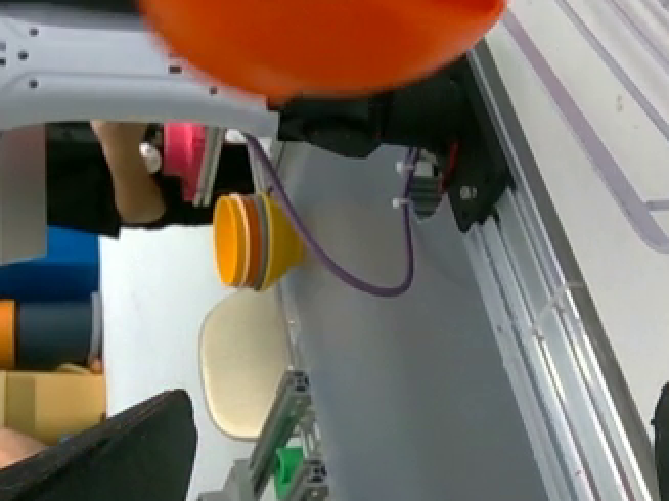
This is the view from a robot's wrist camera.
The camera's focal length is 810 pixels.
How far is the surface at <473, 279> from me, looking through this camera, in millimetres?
601 millimetres
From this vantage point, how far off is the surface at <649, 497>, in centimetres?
40.1 centimetres
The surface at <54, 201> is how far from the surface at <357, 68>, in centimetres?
168.5 centimetres
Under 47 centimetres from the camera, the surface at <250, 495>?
no
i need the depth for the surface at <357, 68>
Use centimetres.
18.3 centimetres
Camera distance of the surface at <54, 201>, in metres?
1.765 metres
